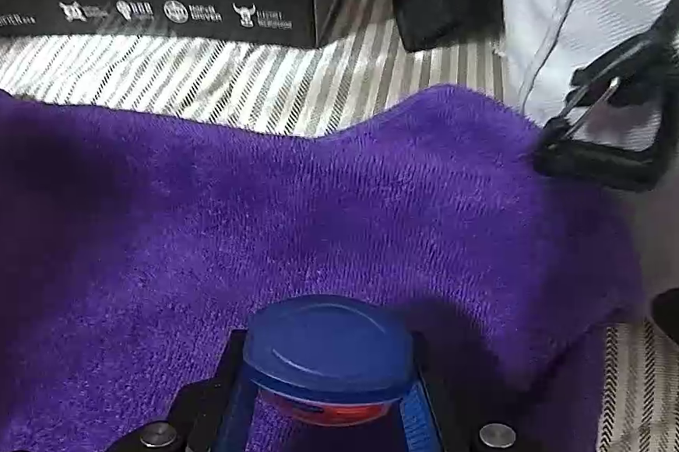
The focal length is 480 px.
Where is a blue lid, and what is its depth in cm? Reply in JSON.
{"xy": [337, 352], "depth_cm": 9.7}
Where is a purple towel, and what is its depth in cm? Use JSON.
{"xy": [82, 257], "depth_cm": 14.9}
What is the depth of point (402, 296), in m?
0.13
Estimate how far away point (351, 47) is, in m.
0.21
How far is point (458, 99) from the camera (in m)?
0.13
